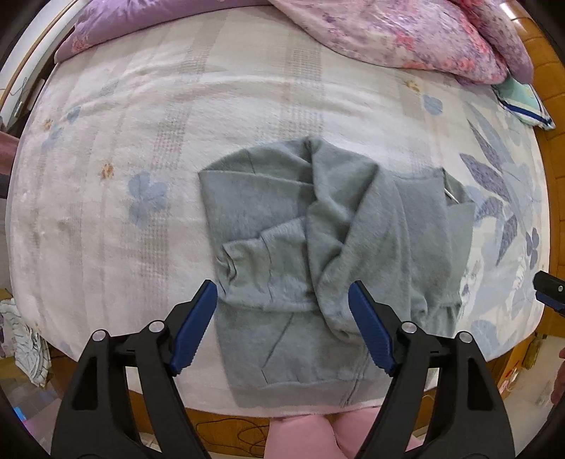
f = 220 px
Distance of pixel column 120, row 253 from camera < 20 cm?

No

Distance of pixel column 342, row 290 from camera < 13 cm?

No

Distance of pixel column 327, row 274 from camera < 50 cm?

Yes

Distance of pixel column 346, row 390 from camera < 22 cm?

No

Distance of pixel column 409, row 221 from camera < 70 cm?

Yes

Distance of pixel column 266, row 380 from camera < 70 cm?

Yes

